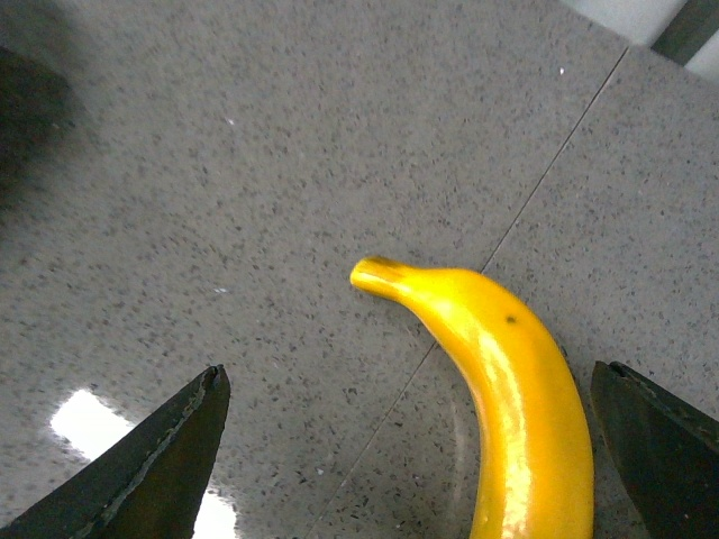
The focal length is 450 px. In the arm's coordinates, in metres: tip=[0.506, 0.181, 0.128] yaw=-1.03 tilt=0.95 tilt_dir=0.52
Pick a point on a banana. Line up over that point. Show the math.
Banana: pixel (535, 491)
Going straight down, the gripper lands at: (369, 422)
Gap right in the image ≈ 0.054 m
Gap up in the image ≈ -0.025 m
Image right, in the arm's axes = (cos(yaw), sin(yaw)) = (cos(-1.03), sin(-1.03)) = (0.515, -0.857)
Image up, in the arm's axes = (-sin(yaw), cos(yaw)) = (0.857, 0.515)
Move = gap right × image right + gap up × image up = 0.054 × (0.515, -0.857) + (-0.025) × (0.857, 0.515) = (0.006, -0.059) m
Target = tip + move = (0.506, 0.181) + (0.006, -0.059) = (0.512, 0.122) m
Length of the move = √(0.006² + (-0.059)²) = 0.059 m
Already lined up (within 0.02 m)? 0.059 ≥ 0.02, so no
